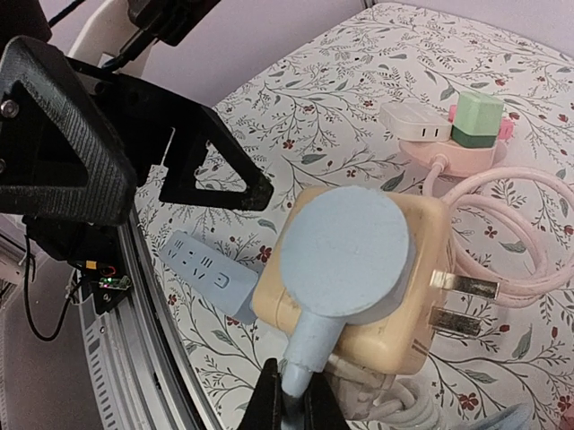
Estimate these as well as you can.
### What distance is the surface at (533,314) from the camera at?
191 mm

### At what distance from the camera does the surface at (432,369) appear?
206 mm

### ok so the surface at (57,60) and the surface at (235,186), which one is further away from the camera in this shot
the surface at (235,186)

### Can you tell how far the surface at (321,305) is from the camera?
71 mm

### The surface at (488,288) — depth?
82 mm

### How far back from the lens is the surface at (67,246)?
340 mm

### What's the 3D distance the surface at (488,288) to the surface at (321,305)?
58 mm

